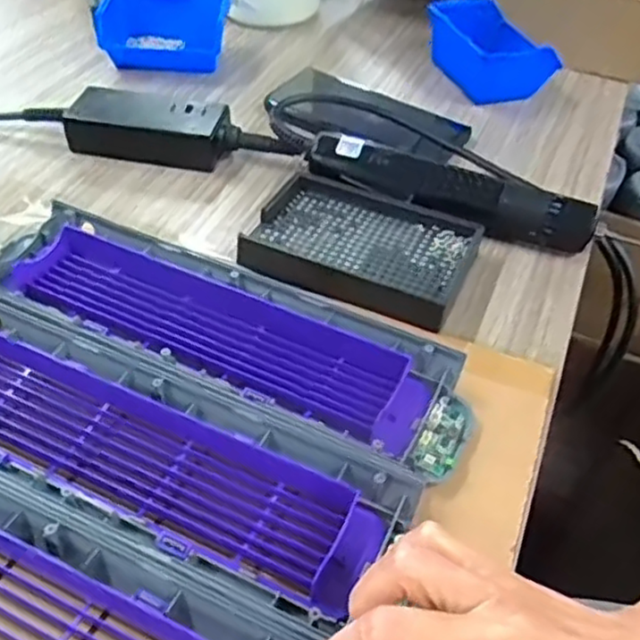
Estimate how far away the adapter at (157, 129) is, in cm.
51.9
